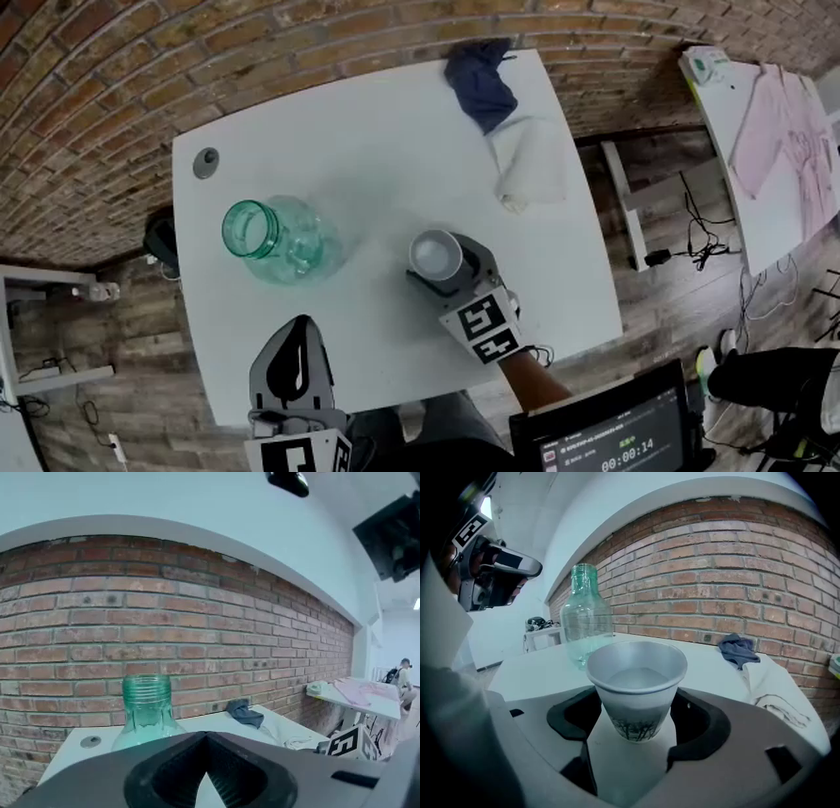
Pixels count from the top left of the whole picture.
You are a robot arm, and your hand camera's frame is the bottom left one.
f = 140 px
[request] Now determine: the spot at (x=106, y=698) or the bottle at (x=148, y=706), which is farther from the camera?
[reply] the spot at (x=106, y=698)
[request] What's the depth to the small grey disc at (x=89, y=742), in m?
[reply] 0.256 m
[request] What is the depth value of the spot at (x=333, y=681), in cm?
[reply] 101.0 cm
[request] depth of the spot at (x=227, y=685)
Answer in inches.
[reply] 22.2 in
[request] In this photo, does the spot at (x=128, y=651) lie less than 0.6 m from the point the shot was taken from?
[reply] yes
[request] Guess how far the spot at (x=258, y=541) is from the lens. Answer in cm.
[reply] 49.5 cm
